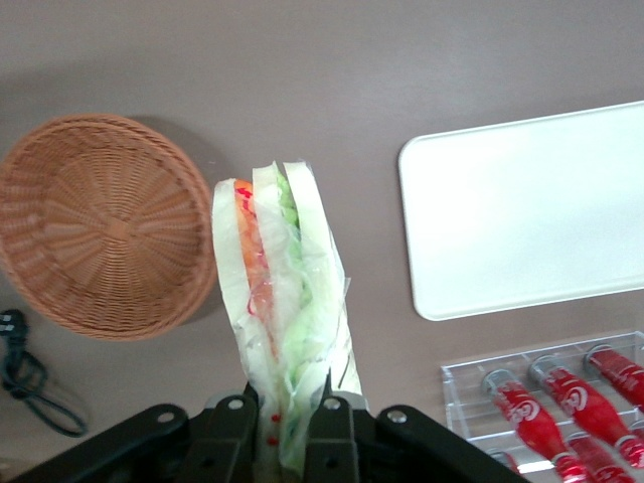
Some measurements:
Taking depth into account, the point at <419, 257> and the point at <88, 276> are 47 cm apart.
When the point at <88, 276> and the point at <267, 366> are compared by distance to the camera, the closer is the point at <267, 366>.
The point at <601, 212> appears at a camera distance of 55 cm.
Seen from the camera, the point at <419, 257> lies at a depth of 56 cm.
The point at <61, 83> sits 50 cm from the camera.
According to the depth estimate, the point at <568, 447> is 48 cm from the camera.
